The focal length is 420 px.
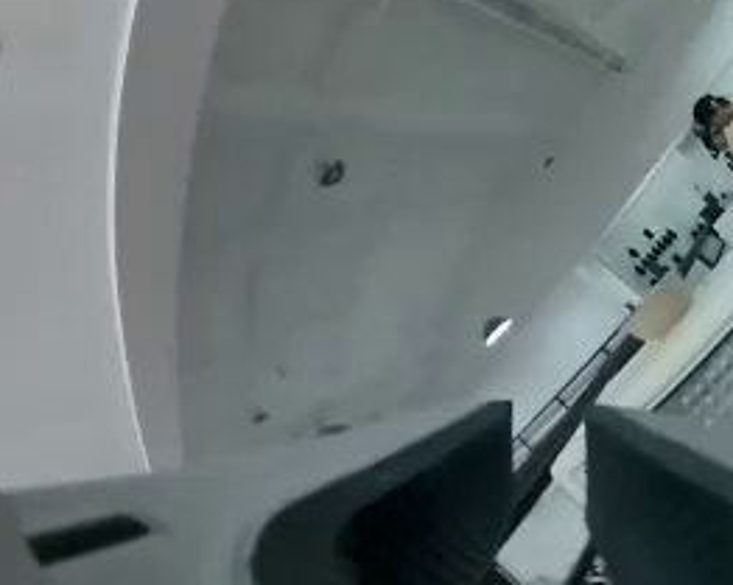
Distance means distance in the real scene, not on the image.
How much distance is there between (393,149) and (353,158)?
0.42 meters

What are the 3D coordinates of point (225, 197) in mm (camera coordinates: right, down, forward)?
(-1053, -657, 3259)

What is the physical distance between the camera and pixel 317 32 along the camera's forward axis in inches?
100.51

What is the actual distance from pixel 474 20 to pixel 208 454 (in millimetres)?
5949

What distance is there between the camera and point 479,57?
342.8cm

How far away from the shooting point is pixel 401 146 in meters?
3.88

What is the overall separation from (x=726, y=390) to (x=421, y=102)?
3.56 m

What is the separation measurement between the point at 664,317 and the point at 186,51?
1.15m

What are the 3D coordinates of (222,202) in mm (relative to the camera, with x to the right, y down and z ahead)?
(-1078, -620, 3285)

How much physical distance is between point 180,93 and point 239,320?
3530 mm

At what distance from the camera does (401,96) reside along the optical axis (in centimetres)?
338.1

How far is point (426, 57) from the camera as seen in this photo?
3.14 metres

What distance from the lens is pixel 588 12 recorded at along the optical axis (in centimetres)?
351.1

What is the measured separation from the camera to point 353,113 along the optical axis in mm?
3266

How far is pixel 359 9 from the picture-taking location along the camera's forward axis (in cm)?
254.1

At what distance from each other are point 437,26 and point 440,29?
1.91 inches

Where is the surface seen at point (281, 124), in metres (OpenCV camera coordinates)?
(-0.650, -1.139, 3.011)

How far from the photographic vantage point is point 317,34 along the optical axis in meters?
2.57
